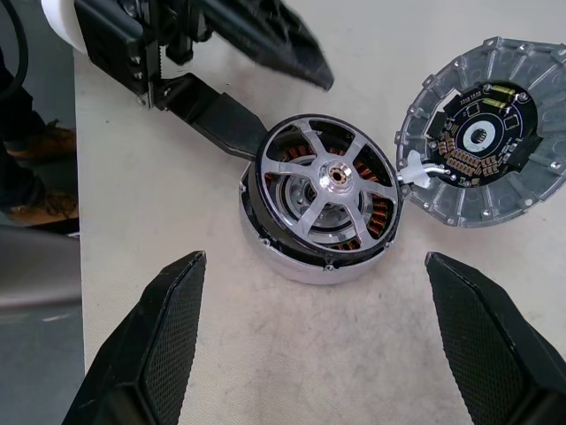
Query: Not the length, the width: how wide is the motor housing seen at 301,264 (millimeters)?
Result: 82 mm
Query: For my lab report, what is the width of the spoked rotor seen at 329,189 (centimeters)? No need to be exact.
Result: 8 cm
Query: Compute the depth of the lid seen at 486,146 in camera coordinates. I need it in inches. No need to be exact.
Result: 6 in
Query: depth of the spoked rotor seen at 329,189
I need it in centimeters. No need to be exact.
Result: 17 cm
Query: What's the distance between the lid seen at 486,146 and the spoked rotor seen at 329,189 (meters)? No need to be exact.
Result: 0.08 m
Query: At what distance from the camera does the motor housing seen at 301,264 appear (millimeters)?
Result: 173 mm
